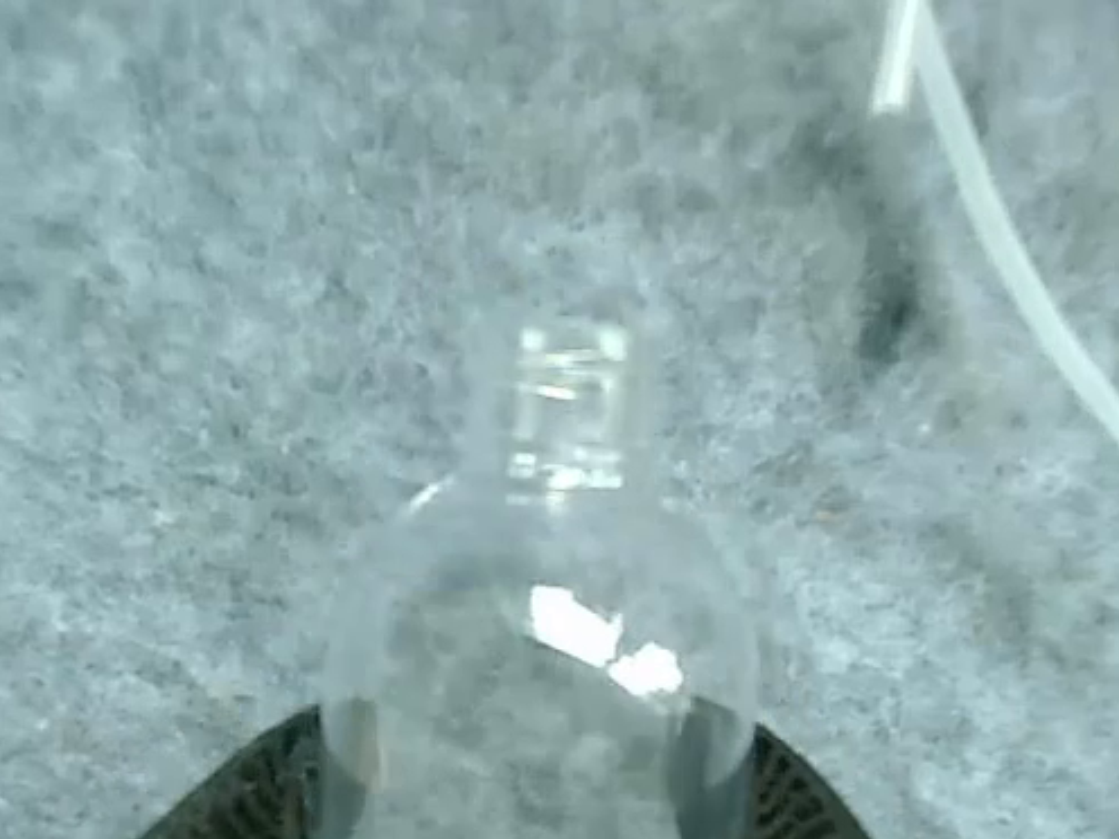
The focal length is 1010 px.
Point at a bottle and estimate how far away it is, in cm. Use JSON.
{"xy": [542, 682], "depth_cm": 11.9}
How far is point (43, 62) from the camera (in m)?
0.112
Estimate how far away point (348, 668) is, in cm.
12.0
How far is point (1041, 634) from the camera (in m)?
0.127
